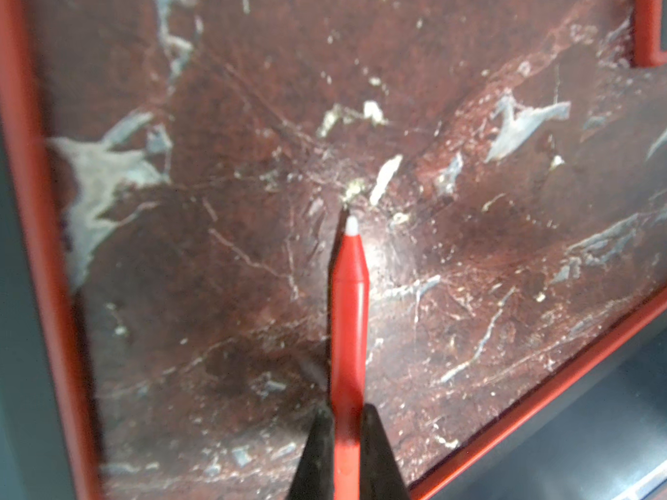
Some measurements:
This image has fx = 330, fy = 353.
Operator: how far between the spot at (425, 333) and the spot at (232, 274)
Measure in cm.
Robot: Roughly 5.8 centimetres
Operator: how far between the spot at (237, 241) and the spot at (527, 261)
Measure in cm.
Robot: Roughly 8.4 centimetres
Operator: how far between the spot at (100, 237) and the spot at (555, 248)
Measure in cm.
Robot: Roughly 11.9 centimetres
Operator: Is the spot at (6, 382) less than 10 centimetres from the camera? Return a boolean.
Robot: True
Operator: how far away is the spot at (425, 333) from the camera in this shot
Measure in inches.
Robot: Roughly 3.8 inches
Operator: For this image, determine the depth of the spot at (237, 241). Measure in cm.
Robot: Roughly 7.2 centimetres
